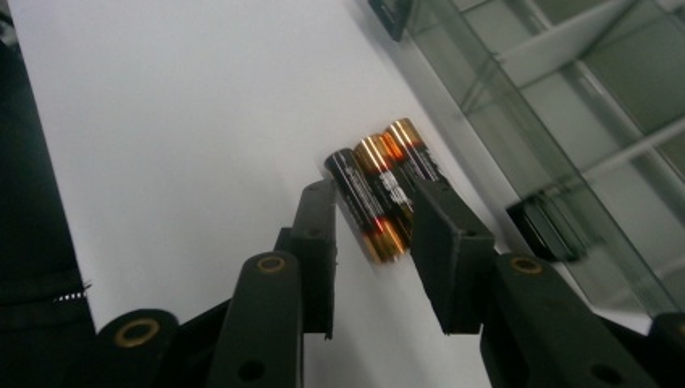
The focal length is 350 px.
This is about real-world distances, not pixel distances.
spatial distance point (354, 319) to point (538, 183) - 87mm
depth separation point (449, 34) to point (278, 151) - 27mm
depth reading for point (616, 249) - 106mm
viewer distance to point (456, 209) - 85mm
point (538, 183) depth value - 126mm
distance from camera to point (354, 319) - 142mm
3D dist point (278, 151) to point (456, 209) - 99mm
